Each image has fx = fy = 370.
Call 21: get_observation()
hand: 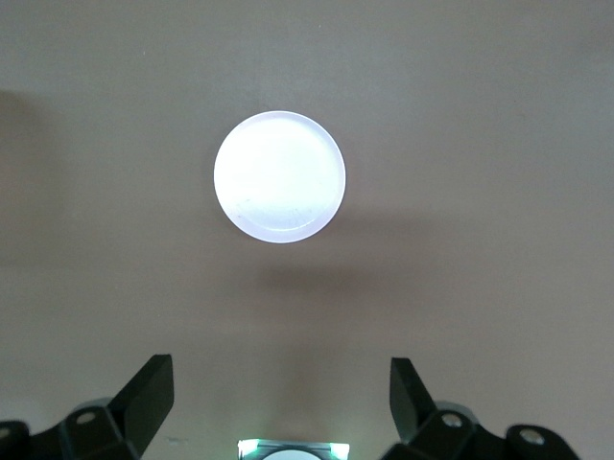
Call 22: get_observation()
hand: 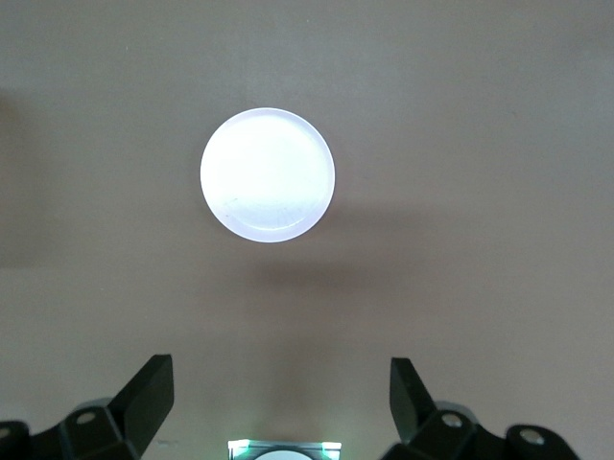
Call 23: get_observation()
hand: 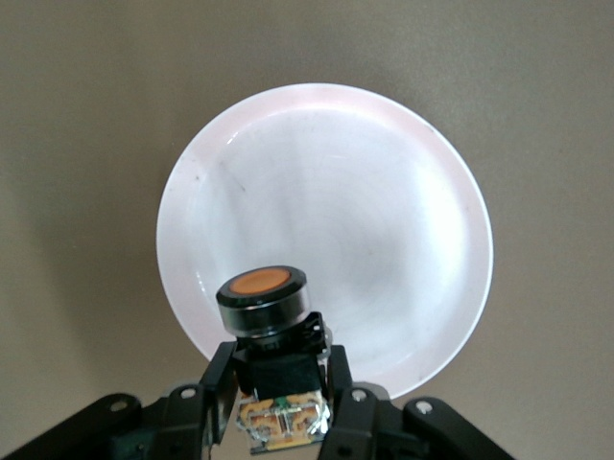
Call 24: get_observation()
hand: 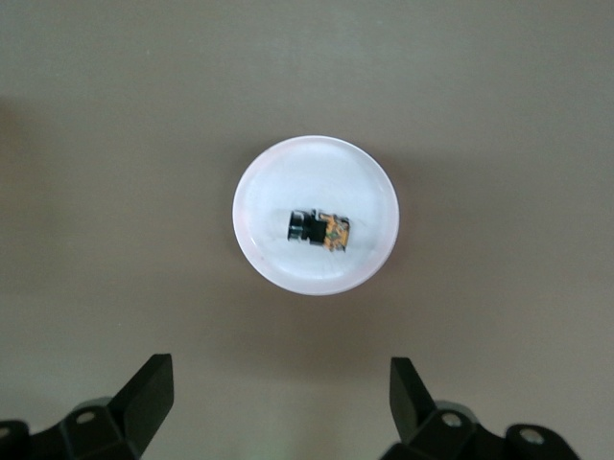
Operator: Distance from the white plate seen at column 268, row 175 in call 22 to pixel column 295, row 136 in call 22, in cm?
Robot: About 6.6 centimetres apart.
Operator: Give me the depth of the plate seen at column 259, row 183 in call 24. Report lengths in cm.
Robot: Approximately 41.6 centimetres.
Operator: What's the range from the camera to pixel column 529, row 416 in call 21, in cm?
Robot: Depth: 62.8 centimetres.
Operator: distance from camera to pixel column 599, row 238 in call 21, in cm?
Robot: 55.4 centimetres.
